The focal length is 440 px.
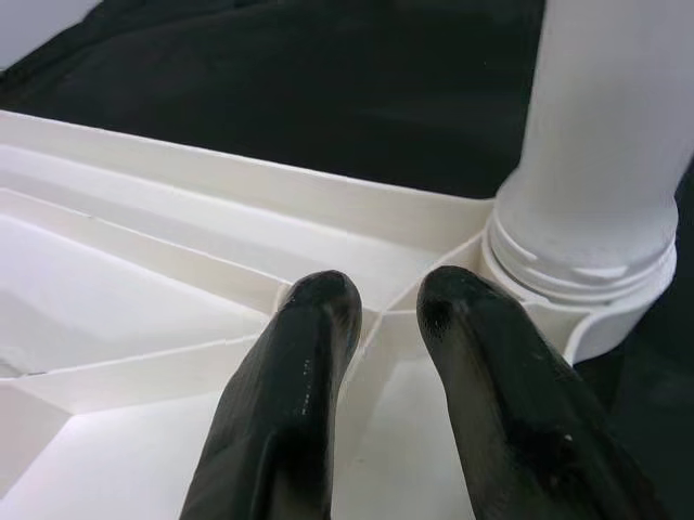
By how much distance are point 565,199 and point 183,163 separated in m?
0.189

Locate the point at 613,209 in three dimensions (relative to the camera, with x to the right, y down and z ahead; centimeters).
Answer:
(6.6, -1.2, 11.0)

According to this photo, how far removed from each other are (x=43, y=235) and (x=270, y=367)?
251 mm

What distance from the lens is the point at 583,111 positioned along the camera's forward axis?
0.098 meters

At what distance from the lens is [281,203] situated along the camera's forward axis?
0.215 meters

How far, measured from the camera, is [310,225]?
210 millimetres

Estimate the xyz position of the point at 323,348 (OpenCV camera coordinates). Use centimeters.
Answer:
(-0.4, 1.4, 6.8)

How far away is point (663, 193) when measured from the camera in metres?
0.108

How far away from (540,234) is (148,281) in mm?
172

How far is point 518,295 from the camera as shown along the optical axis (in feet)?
0.424

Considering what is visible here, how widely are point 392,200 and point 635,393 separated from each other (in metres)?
0.109

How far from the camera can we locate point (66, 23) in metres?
0.428

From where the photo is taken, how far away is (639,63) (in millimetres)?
88

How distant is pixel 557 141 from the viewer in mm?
107

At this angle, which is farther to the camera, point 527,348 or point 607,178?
point 607,178

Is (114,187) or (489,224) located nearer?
(489,224)

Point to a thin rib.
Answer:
[374,324]

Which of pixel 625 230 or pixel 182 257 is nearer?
pixel 625 230
